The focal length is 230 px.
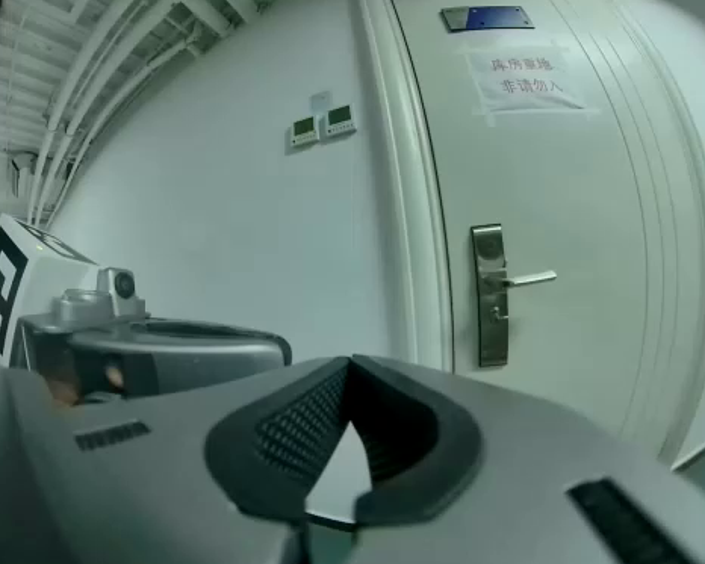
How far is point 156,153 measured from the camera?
0.798 metres

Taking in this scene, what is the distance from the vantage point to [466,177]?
1.507 ft

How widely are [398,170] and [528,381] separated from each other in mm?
611

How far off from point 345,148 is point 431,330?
505 mm

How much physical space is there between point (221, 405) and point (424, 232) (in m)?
0.503

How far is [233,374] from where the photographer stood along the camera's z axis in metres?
0.096

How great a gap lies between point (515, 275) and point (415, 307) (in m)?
0.242

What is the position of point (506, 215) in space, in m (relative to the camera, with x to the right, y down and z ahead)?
(0.351, -0.141, 0.447)

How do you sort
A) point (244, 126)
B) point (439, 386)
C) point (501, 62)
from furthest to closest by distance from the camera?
point (244, 126) > point (501, 62) > point (439, 386)

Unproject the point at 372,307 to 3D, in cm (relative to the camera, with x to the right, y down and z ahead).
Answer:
(5.0, 6.4, 56.9)

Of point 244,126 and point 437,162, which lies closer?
point 437,162

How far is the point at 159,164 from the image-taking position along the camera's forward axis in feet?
2.601

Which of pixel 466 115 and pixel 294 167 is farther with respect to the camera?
pixel 294 167

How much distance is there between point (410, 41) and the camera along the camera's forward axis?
0.425 meters

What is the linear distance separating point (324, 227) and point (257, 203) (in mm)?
241

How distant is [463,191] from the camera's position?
467mm

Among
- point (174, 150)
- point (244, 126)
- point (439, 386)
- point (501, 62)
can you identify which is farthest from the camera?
point (174, 150)

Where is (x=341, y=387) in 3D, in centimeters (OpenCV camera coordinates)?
(-0.5, 5.1, 10.8)

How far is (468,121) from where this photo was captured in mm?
433

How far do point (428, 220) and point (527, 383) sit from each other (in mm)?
477

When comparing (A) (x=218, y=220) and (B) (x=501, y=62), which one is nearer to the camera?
(B) (x=501, y=62)

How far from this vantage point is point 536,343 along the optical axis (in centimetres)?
46.3

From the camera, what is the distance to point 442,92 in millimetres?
436
